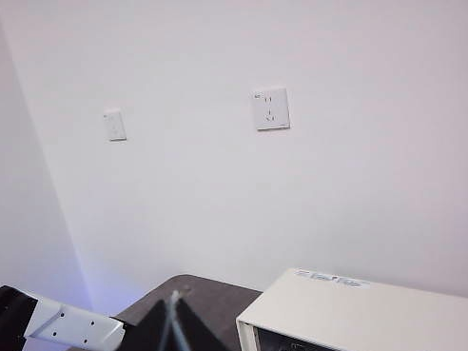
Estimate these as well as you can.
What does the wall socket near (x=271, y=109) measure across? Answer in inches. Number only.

3.1

